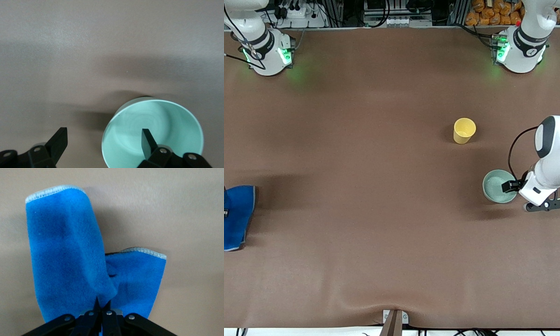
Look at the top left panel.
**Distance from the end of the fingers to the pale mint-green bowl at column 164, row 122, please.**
It measures 9.3 cm.

